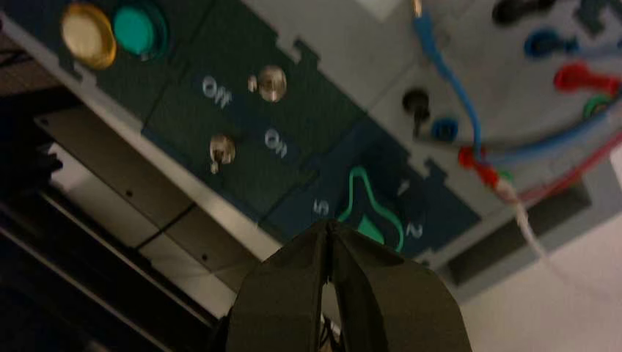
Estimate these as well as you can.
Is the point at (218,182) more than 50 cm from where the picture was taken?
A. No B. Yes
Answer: A
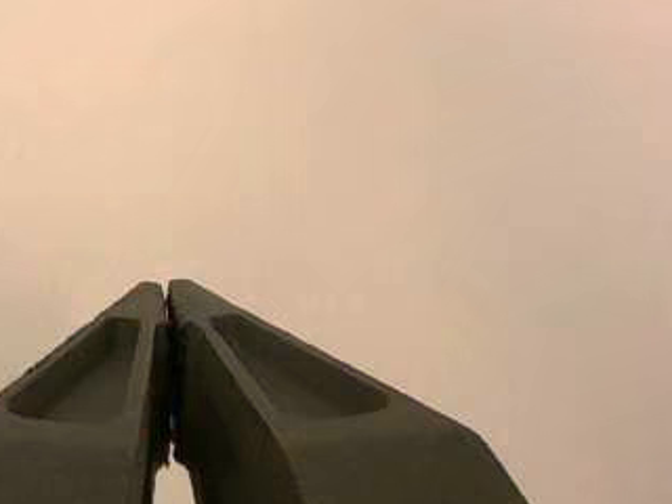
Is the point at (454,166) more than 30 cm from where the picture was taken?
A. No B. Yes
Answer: B
